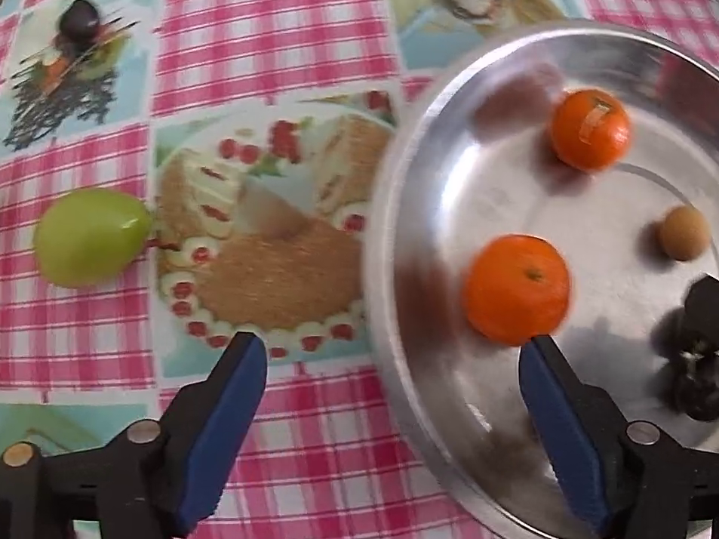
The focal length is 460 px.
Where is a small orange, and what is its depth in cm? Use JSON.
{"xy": [516, 289], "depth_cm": 15.1}
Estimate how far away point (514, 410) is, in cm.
16.7
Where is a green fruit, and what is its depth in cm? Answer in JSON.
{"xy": [93, 231], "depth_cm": 15.3}
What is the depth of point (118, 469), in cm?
6.2
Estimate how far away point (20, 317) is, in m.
0.168
